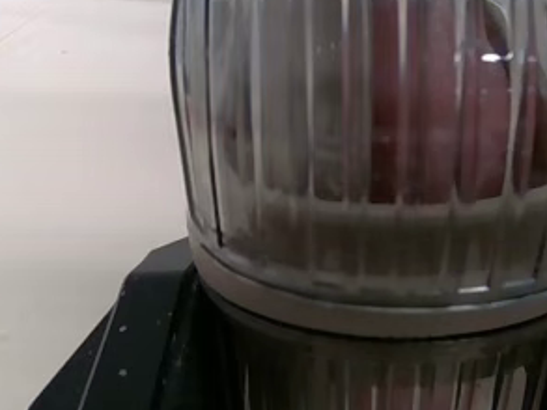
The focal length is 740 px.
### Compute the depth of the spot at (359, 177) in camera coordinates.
6.0 centimetres

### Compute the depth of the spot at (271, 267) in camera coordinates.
6.6 centimetres

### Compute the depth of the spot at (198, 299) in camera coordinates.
7.7 centimetres

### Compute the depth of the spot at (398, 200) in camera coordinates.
6.0 centimetres

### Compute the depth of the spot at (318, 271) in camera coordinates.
6.4 centimetres

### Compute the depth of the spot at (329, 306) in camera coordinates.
6.5 centimetres

